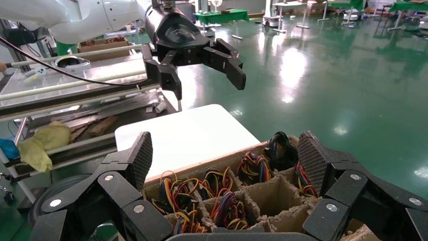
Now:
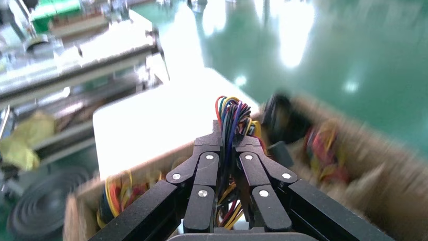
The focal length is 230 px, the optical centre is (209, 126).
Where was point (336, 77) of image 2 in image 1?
[326, 119]
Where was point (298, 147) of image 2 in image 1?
[289, 172]
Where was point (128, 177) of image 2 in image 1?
[174, 176]
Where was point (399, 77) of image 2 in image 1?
[381, 126]
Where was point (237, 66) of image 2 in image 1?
[236, 98]
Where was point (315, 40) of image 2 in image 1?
[310, 83]
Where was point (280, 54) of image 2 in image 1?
[277, 92]
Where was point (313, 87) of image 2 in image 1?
[305, 125]
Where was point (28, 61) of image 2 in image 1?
[59, 75]
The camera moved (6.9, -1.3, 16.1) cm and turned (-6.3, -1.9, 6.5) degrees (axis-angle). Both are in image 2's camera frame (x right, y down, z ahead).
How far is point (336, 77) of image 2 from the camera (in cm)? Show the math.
In image 1: (326, 119)
Lens distortion: small
Without the rotation = (326, 119) rotated by (6.3, 1.9, -6.5) degrees = (334, 79)
Parallax in x = 334 - 336 = -2 px, too small to triangulate
Estimated depth ≈ 220.6 cm
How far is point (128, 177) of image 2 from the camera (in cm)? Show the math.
In image 1: (174, 176)
Lens distortion: small
Without the rotation = (174, 176) rotated by (6.3, 1.9, -6.5) degrees = (187, 153)
Parallax in x = 187 - 128 = 59 px
Pixels from centre = 187 - 209 = -22 px
Depth = (focal length * move right - pixels from centre * move ahead) / parallax = (230 * 6.9 - (-22) * 16.1) / 59 = (1587 - (-354.2)) / 59 = 1941.2 / 59 = 32.9 cm
